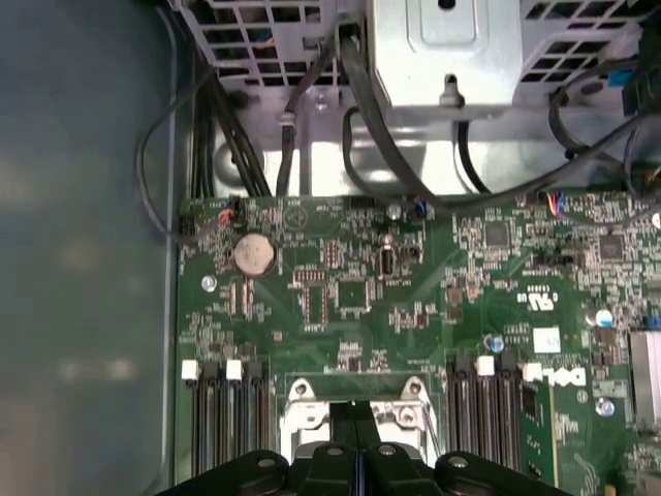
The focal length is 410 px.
Q: How far from the camera would you say the point at (214, 321) is? Reply in plain English.
A: The point at (214, 321) sits about 8.1 in away.
Q: How far from the camera would you say the green motherboard at (351, 300) is? Reply in plain English.
A: The depth is 8.1 in.
Q: Is the separation between the point at (285, 324) and the camera under 10 in? Return a boolean.
A: True
Q: i need the depth for the point at (462, 315)
Reply in plain English.
A: Maybe 8.0 in.
